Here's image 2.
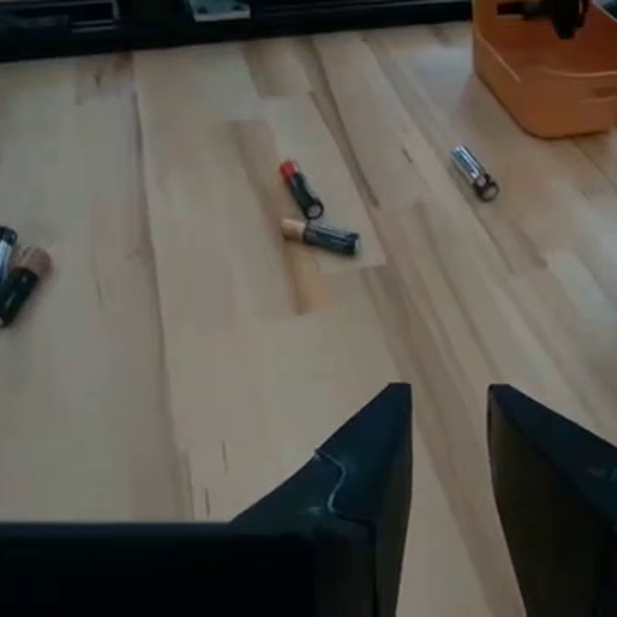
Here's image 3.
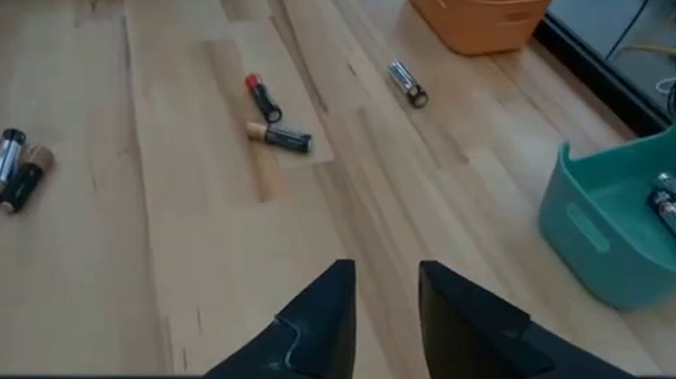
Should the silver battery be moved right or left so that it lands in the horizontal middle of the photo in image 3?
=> right
